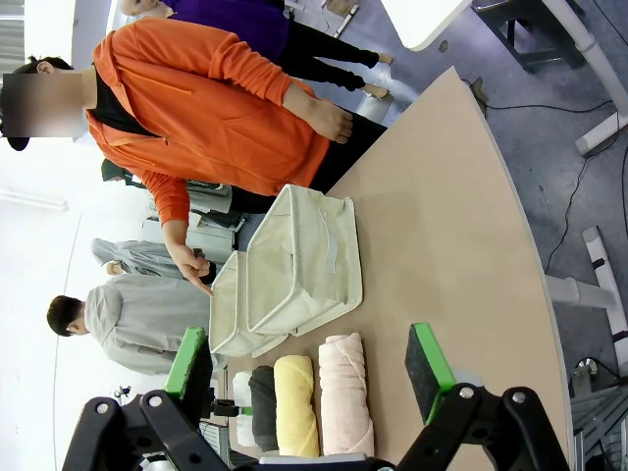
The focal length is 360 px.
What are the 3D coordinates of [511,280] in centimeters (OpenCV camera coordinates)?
(22.0, 4.2, 35.5)

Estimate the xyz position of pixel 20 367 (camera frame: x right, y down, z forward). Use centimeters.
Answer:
(-403.0, 171.0, 342.0)

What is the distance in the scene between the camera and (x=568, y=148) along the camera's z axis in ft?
3.429

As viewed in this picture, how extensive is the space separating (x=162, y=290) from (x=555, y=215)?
5.584ft

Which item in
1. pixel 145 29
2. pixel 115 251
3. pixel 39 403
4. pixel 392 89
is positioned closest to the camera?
pixel 145 29

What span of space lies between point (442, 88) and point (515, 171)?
98.0cm

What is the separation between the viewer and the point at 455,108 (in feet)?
1.527

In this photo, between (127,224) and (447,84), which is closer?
(447,84)

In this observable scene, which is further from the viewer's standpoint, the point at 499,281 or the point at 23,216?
the point at 23,216

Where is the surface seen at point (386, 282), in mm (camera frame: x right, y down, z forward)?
(113, 63, 553)

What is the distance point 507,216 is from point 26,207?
616.2 cm

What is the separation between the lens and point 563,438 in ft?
0.820

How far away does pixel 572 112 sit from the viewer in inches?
40.41

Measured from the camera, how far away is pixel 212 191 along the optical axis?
2.547 meters

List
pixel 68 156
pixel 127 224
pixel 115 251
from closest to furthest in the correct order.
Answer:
pixel 115 251 < pixel 68 156 < pixel 127 224

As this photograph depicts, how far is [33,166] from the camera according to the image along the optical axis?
13.017ft

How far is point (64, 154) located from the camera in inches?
159.21

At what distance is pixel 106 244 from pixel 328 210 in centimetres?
252.5

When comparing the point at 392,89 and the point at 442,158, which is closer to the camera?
the point at 442,158

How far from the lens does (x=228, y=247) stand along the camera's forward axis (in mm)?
4351

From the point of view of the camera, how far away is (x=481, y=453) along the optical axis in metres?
0.332

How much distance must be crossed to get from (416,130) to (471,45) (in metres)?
1.426

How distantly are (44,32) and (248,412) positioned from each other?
388.8 centimetres
